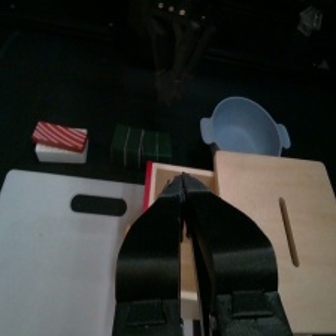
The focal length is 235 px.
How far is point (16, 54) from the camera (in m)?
0.475
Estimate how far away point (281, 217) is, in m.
0.259
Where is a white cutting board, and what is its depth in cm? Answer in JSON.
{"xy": [63, 230], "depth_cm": 32.3}
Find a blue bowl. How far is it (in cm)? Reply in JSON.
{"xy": [245, 123], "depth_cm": 43.4}
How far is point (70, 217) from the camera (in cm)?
33.3
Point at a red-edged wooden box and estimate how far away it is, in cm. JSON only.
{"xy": [277, 208], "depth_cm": 26.3}
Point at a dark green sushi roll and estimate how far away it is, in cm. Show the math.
Pixel: (134, 144)
Edge pixels: (111, 144), (171, 155)
Apparent size = √((171 − 111)² + (155 − 144)²) = 61 px
Actual size ≈ 9.6 cm
Depth = focal length × actual size / apparent size = 235 × 9.6 / 61 = 37.0 cm
